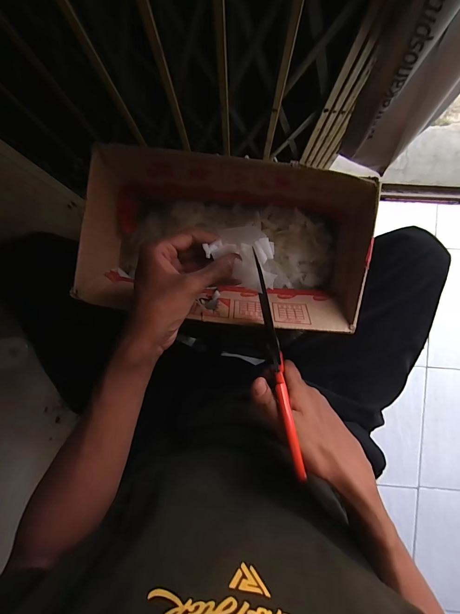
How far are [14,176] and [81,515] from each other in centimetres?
47.8

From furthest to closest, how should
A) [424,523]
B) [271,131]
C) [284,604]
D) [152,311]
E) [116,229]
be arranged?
[424,523], [271,131], [116,229], [152,311], [284,604]

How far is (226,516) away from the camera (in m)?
0.25

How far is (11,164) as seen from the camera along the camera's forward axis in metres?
0.47

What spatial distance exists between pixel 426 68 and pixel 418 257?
250 mm

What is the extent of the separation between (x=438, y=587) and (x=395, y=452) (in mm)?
445

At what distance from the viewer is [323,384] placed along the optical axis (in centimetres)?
49.3

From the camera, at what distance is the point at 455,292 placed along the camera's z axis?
1.02 meters

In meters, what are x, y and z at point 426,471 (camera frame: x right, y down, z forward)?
(0.647, 0.540, 1.030)

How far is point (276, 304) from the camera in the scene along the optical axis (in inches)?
14.40

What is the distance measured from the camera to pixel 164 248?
293mm

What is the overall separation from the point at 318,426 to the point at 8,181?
1.786 feet

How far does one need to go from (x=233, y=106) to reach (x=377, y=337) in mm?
521

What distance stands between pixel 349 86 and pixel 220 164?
0.36 m

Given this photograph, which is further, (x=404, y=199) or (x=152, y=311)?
(x=404, y=199)

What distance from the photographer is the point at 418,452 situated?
103.5cm

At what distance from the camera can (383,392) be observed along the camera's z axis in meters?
0.49

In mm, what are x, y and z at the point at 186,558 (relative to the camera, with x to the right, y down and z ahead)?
(-29, 165, 206)

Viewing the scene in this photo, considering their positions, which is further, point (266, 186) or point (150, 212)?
point (150, 212)

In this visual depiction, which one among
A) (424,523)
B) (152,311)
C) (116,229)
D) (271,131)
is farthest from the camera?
(424,523)

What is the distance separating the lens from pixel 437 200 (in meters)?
1.05

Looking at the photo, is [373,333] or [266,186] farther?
[373,333]

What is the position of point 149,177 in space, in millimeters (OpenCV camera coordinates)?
(-97, -156, 378)
